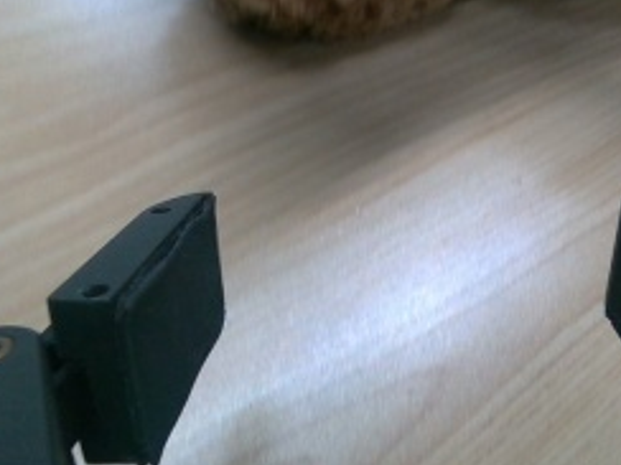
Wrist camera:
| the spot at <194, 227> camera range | 10 cm |
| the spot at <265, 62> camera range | 21 cm |
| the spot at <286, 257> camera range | 16 cm |
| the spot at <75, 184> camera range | 17 cm |
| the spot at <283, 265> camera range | 16 cm |
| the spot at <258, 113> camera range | 19 cm |
